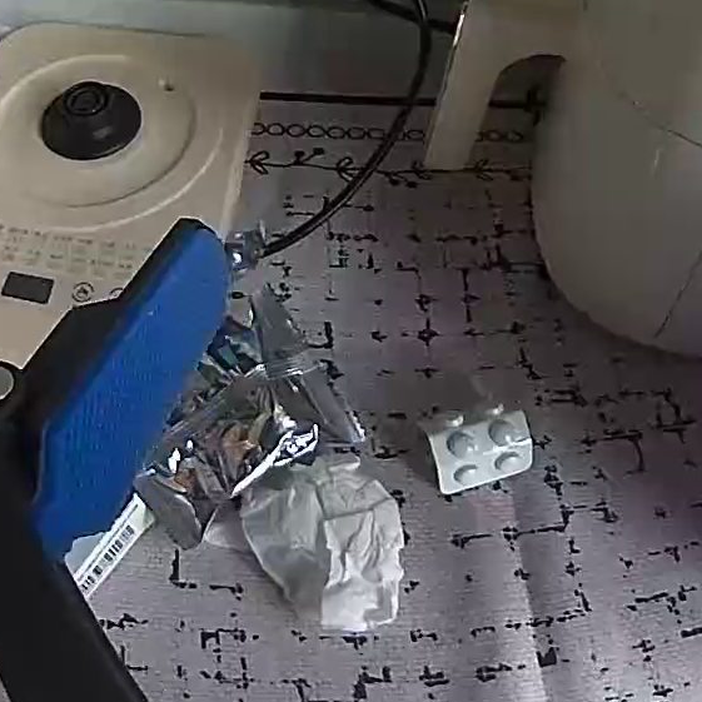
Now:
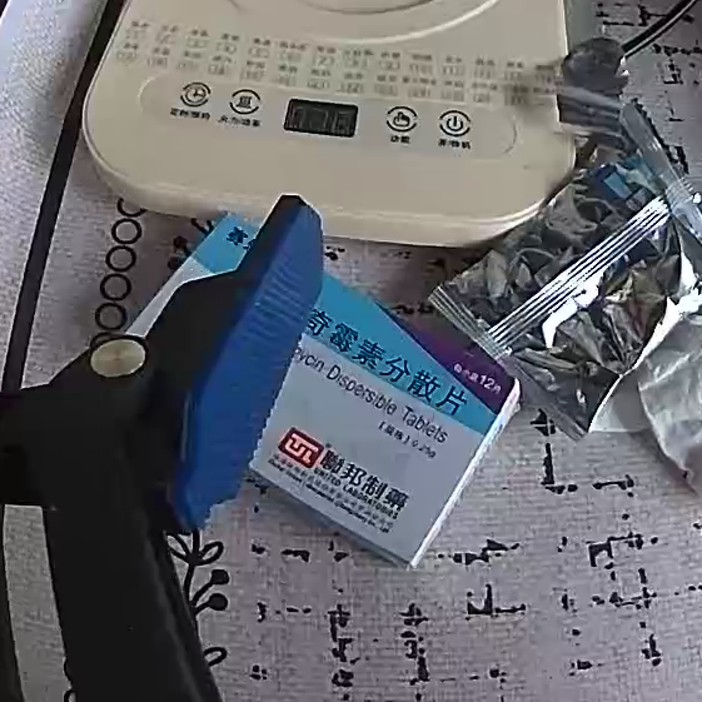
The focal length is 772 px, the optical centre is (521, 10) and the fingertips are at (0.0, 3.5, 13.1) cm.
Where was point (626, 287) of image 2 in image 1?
[227, 435]
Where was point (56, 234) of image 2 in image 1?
out of view
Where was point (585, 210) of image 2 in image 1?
[204, 372]
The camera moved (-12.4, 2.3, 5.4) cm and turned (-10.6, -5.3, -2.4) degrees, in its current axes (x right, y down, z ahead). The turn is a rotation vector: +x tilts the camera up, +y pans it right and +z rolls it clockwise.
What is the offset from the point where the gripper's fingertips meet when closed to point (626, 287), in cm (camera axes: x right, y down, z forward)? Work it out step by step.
Same point in image 1: (227, 435)
Lens distortion: too large to triangulate
Estimated depth ≈ 22.6 cm
Right of the camera ≈ 3.2 cm
Down from the camera ≈ 8.6 cm
From the fingertips = (right, down, depth) − fingertips = (3.2, 8.6, 22.6) − (0.0, 3.5, 13.1) = (3.2, 5.1, 9.5) cm
Between the fingers? no
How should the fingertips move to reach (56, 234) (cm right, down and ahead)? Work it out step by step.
Same point in image 1: out of view, so can't triangulate
Estimated depth ≈ 22.5 cm
Right of the camera ≈ -16.2 cm
Down from the camera ≈ 7.8 cm
From the fingertips = (right, down, depth) − fingertips = (-16.2, 7.8, 22.5) − (0.0, 3.5, 13.1) = (-16.2, 4.3, 9.4) cm
Between the fingers? no
